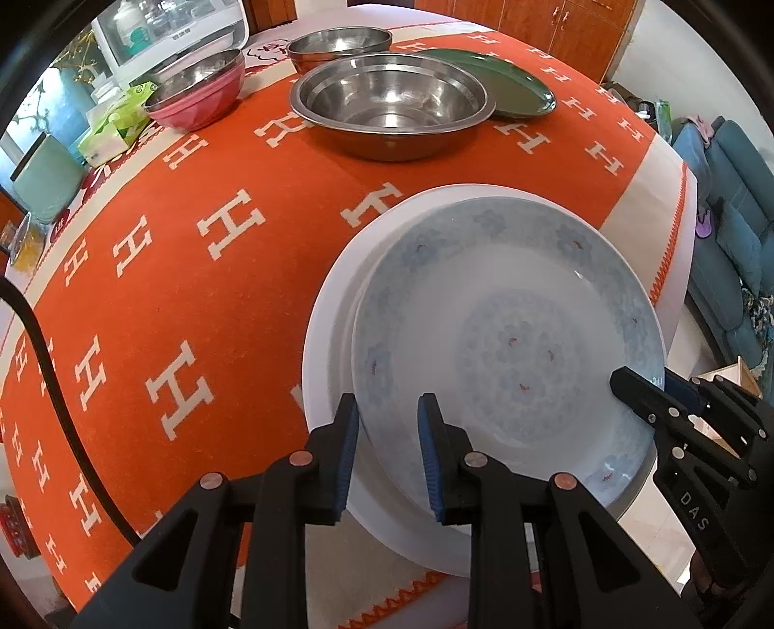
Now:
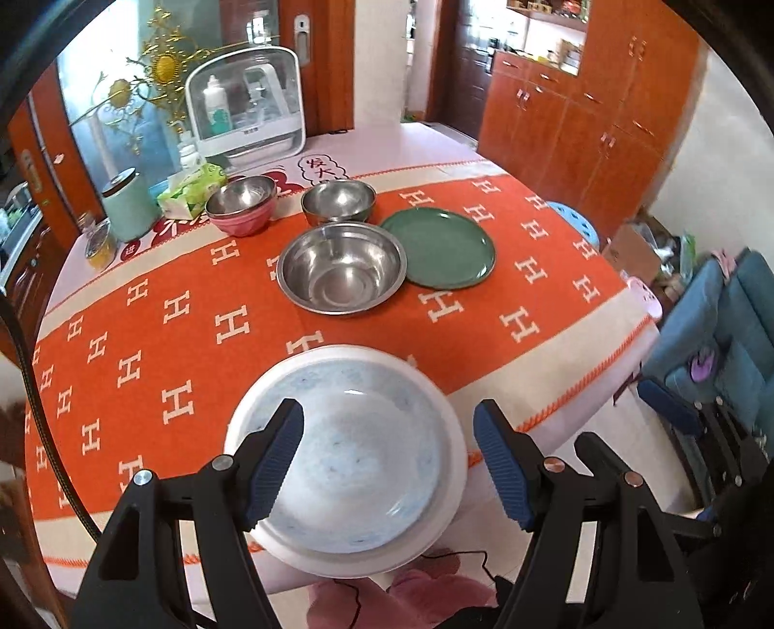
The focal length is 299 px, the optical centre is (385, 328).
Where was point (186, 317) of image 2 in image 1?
[150, 248]
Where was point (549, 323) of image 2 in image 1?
[625, 159]
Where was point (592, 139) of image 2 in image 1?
[542, 14]
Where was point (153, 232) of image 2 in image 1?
[82, 191]
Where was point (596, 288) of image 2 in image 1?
[637, 130]
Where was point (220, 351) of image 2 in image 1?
[224, 269]
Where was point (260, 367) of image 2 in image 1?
[310, 264]
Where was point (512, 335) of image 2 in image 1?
[607, 168]
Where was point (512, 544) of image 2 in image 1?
hidden
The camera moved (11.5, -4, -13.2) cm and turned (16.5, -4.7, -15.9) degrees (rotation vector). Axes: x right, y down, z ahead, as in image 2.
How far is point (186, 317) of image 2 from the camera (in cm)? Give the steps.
Same point in image 1: (150, 248)
Lens distortion: too large to triangulate
Depth by eye ≈ 34.2 cm
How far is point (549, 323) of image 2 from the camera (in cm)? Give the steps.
Same point in image 1: (625, 159)
Lens distortion: too large to triangulate
Depth by eye ≈ 36.3 cm
